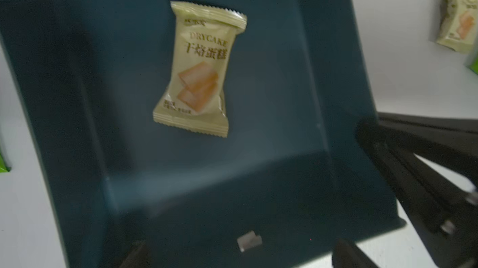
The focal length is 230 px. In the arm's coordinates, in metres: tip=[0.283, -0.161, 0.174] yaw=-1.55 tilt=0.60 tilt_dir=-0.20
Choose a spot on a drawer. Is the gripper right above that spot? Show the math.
Drawer: pixel (340, 58)
Spot straight below the gripper: (206, 186)
Error right in the picture ≈ 0.095 m
Error up in the picture ≈ 0.095 m
Picture right, in the arm's axes = (cos(yaw), sin(yaw)) = (cos(-1.55), sin(-1.55)) = (0.021, -1.000)
Picture up, in the arm's axes = (-sin(yaw), cos(yaw)) = (1.000, 0.021)
Move = error right · picture right + error up · picture up = 0.095 · (0.021, -1.000) + 0.095 · (1.000, 0.021) = (0.097, -0.093) m
New position = tip + move = (0.283, -0.161) + (0.097, -0.093) = (0.380, -0.254) m
Distance to move = √(0.097² + (-0.093)²) = 0.134 m
Lined up (within 0.02 m)? 0.134 ≥ 0.02, so no
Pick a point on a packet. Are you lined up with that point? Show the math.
Packet: pixel (200, 68)
Spot straight below the gripper: (206, 186)
Error right in the picture ≈ -0.008 m
Error up in the picture ≈ 0.093 m
Picture right, in the arm's axes = (cos(yaw), sin(yaw)) = (cos(-1.55), sin(-1.55)) = (0.021, -1.000)
Picture up, in the arm's axes = (-sin(yaw), cos(yaw)) = (1.000, 0.021)
Move = error right · picture right + error up · picture up = -0.008 · (0.021, -1.000) + 0.093 · (1.000, 0.021) = (0.093, 0.010) m
New position = tip + move = (0.283, -0.161) + (0.093, 0.010) = (0.376, -0.151) m
Distance to move = √(0.093² + 0.010²) = 0.094 m
Lined up (within 0.02 m)? 0.094 ≥ 0.02, so no
